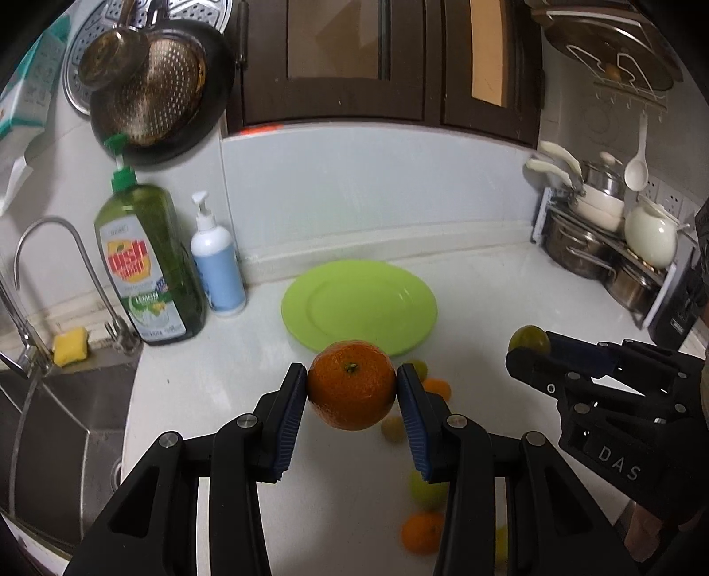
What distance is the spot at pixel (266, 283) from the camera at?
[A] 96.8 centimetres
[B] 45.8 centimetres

[B]

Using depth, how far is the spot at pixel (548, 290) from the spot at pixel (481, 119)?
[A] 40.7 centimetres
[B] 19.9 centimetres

[A]

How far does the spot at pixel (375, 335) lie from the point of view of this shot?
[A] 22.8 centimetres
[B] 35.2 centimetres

[B]

